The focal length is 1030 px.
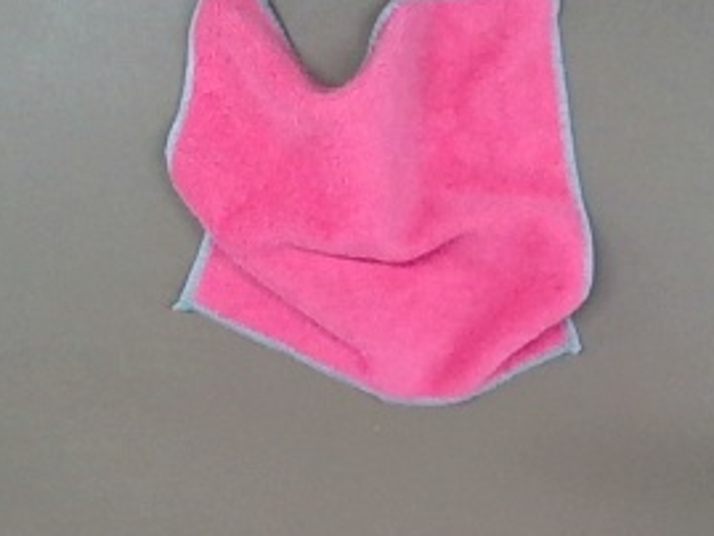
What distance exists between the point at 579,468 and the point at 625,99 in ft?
0.66

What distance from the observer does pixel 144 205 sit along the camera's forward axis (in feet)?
1.86

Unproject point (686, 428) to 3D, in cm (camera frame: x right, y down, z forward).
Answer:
(18.4, 8.9, 55.8)

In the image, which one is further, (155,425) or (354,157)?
(155,425)

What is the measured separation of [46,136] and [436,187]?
0.21 meters

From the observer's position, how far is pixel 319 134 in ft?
1.77

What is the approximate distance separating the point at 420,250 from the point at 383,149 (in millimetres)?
55

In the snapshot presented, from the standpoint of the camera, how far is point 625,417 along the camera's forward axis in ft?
1.84

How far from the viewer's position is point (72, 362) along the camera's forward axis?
57.6 centimetres

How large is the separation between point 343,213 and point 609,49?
6.41 inches

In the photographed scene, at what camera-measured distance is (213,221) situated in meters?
0.56

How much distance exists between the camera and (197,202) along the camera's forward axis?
556 mm

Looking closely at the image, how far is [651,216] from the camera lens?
549 mm

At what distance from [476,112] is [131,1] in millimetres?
188

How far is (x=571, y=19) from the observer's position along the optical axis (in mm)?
542

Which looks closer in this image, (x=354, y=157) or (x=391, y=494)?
(x=354, y=157)

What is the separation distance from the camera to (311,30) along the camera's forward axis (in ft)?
1.81

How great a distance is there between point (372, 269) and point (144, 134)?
0.462 feet

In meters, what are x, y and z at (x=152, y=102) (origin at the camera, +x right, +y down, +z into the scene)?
(-0.107, -0.086, 0.561)

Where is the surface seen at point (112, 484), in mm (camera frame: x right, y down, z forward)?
(-138, 123, 581)
